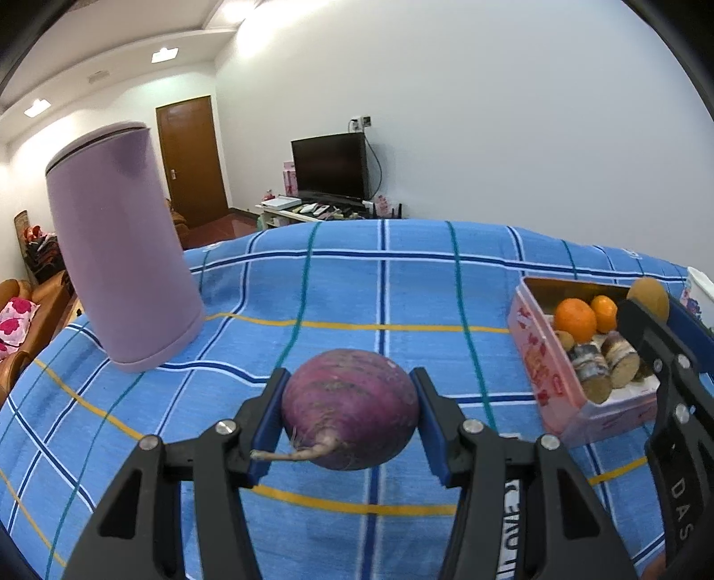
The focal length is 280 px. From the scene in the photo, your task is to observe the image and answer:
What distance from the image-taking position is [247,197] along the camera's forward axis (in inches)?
128.26

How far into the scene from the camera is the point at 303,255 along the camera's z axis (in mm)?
287

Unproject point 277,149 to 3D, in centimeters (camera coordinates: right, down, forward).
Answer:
(-69.3, -152.4, 228.2)

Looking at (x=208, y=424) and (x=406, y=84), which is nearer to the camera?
(x=208, y=424)

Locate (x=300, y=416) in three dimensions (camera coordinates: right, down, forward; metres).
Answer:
(-0.015, 0.034, 0.077)

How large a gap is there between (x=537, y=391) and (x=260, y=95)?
3.13m

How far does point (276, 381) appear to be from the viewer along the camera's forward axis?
0.320ft

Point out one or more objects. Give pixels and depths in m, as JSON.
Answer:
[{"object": "pink tin", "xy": [542, 357], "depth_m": 0.160}, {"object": "round purple radish", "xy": [350, 408], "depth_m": 0.074}, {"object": "tall lilac container", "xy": [120, 263], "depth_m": 0.169}]

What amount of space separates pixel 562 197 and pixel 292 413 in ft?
4.32

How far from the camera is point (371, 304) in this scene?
0.26 metres

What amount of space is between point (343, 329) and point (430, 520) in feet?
0.57

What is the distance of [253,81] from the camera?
6.733 feet

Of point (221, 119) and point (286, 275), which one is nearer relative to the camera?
point (286, 275)

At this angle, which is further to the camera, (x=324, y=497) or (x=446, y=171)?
(x=446, y=171)

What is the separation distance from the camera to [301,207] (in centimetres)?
191.6

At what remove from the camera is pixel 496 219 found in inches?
45.80

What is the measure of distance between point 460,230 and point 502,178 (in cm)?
109.6

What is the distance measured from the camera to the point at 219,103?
2835mm
